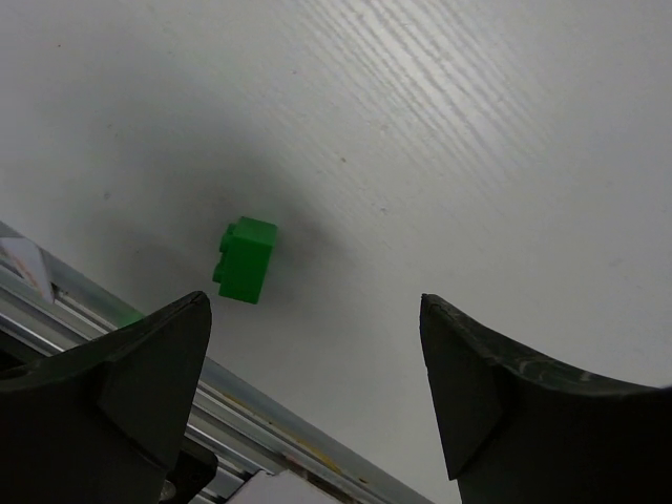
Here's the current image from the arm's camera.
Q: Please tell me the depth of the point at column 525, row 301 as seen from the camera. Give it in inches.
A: Looks like 9.7 inches.
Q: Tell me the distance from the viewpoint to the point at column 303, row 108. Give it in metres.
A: Close to 0.197 metres.
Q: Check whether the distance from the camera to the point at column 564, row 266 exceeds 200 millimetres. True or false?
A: True.
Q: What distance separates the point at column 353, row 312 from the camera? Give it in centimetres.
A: It's 24.1 centimetres away.
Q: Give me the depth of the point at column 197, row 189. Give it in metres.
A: It's 0.209 metres away.
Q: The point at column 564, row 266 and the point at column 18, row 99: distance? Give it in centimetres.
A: The distance is about 29.6 centimetres.
